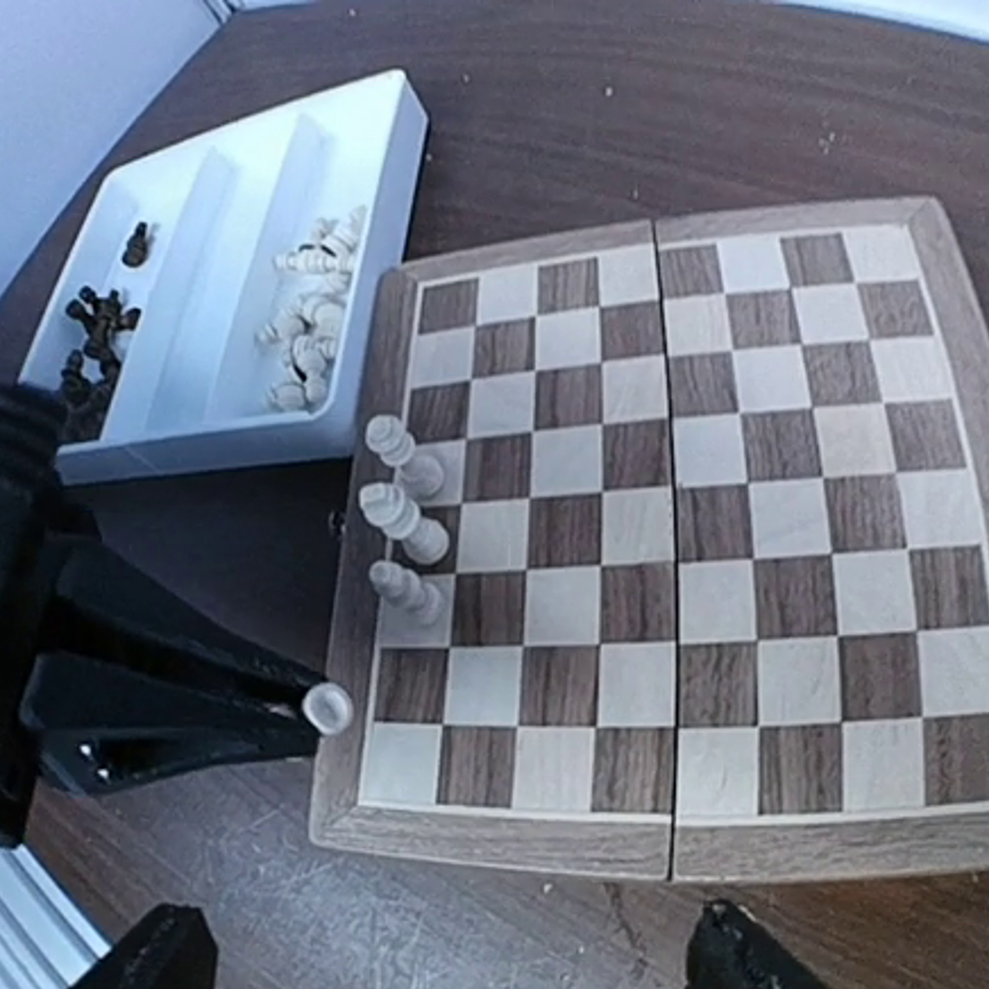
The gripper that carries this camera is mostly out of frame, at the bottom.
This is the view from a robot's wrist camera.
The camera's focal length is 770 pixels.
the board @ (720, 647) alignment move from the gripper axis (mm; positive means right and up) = [+101, -52]
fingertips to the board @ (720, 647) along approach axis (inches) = 6.3
